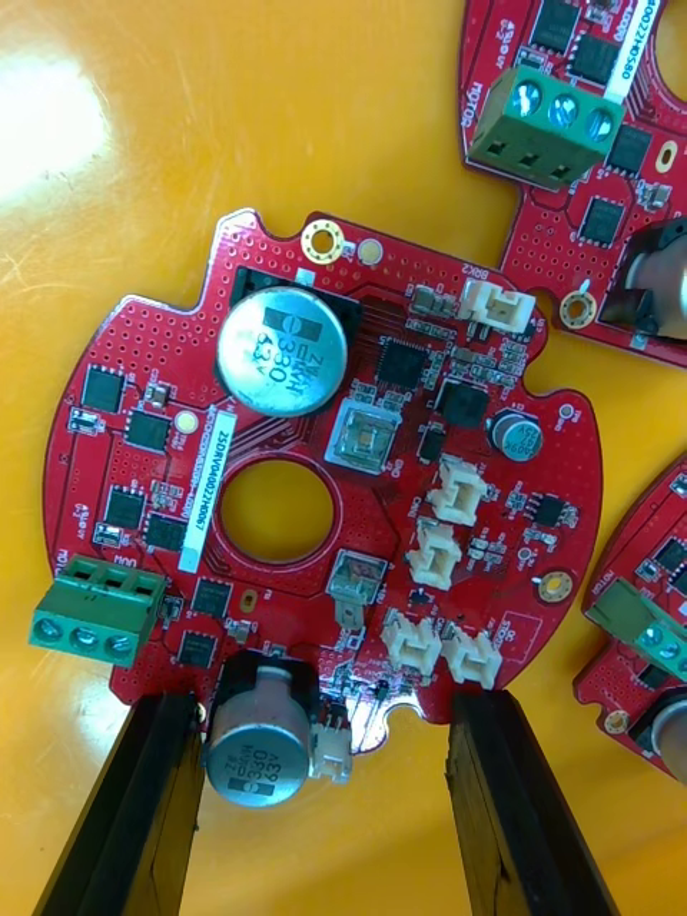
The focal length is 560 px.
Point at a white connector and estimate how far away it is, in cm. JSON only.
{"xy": [478, 301], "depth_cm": 7.8}
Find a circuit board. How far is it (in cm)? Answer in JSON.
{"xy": [586, 236], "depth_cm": 8.8}
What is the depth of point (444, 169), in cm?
8.8
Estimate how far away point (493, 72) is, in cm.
8.2
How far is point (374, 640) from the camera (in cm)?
10.0
